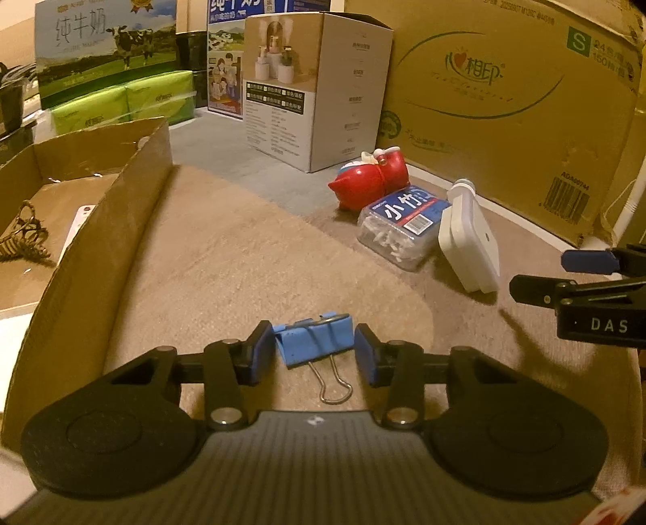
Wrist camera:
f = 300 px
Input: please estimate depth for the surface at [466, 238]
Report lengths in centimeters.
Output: 17.1
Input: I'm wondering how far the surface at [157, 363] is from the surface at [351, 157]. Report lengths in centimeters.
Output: 33.9
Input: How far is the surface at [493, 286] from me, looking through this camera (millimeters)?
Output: 185
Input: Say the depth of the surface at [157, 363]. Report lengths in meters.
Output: 0.081
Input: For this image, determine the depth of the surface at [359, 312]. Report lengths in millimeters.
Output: 184
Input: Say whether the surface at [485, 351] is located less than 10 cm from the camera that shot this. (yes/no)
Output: No
